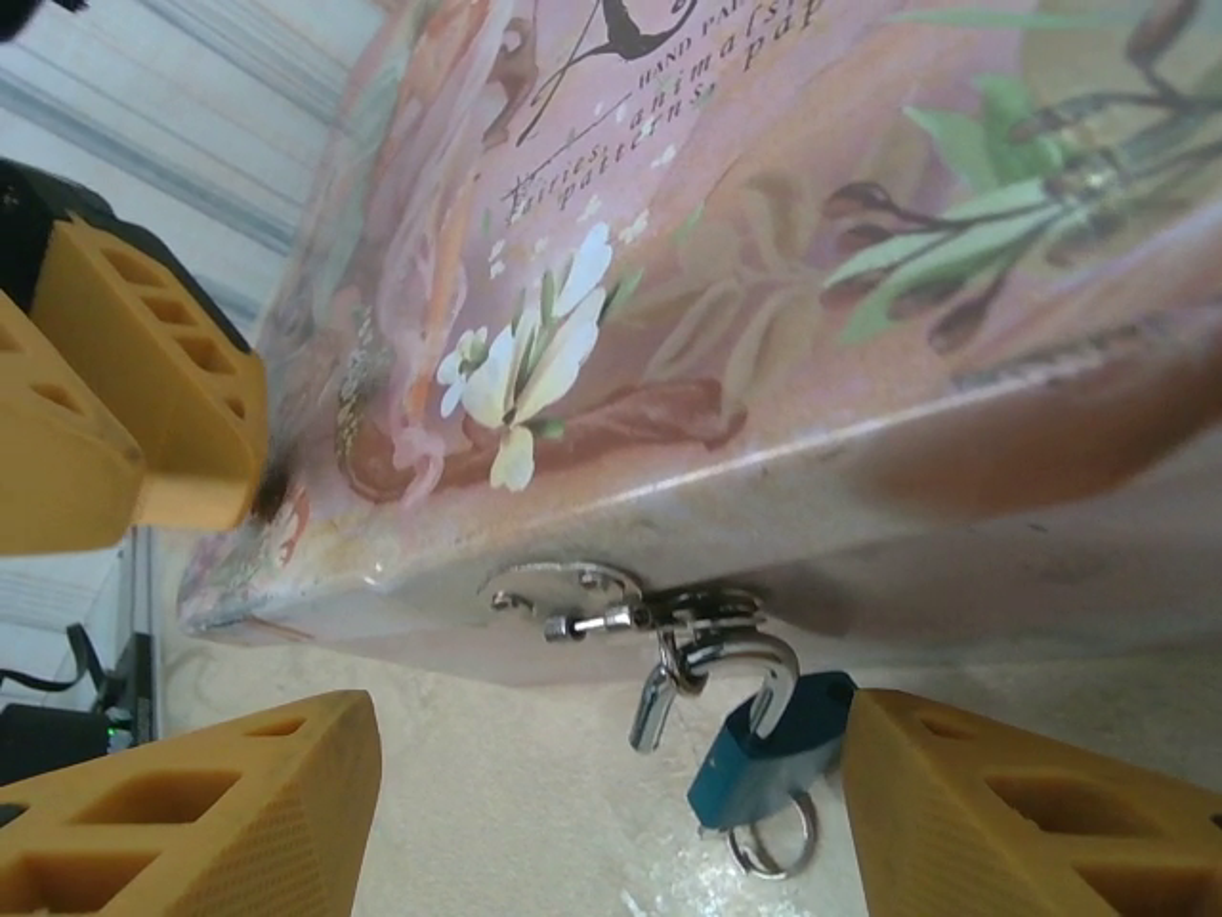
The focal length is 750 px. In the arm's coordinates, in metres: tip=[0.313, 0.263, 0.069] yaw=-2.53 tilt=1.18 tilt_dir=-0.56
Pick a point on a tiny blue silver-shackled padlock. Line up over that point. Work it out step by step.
Tiny blue silver-shackled padlock: pixel (774, 749)
Where the gripper would land: (743, 755)
Error right in the picture ≈ 0.003 m
Error up in the picture ≈ 0.000 m
Picture right, in the arm's axes = (cos(yaw), sin(yaw)) = (cos(-2.53), sin(-2.53)) = (-0.819, -0.574)
Picture up, in the arm's axes = (-sin(yaw), cos(yaw)) = (0.574, -0.819)
Move = error right × picture right + error up × picture up = 0.003 × (-0.819, -0.574) + 0.000 × (0.574, -0.819) = (-0.002, -0.002) m
Goal = tip + move = (0.313, 0.263) + (-0.002, -0.002) = (0.311, 0.261) m
Distance to move = √((-0.002)² + (-0.002)²) = 0.003 m
Already lined up (within 0.02 m)? 0.003 < 0.02, so yes
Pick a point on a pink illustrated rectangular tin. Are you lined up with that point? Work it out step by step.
Pink illustrated rectangular tin: pixel (764, 249)
Where the gripper would land: (743, 755)
Error right in the picture ≈ 0.045 m
Error up in the picture ≈ 0.028 m
Picture right, in the arm's axes = (cos(yaw), sin(yaw)) = (cos(-2.53), sin(-2.53)) = (-0.819, -0.574)
Picture up, in the arm's axes = (-sin(yaw), cos(yaw)) = (0.574, -0.819)
Move = error right × picture right + error up × picture up = 0.045 × (-0.819, -0.574) + 0.028 × (0.574, -0.819) = (-0.021, -0.049) m
Goal = tip + move = (0.313, 0.263) + (-0.021, -0.049) = (0.292, 0.214) m
Distance to move = √((-0.021)² + (-0.049)²) = 0.053 m
Lined up (within 0.02 m)? 0.053 ≥ 0.02, so no
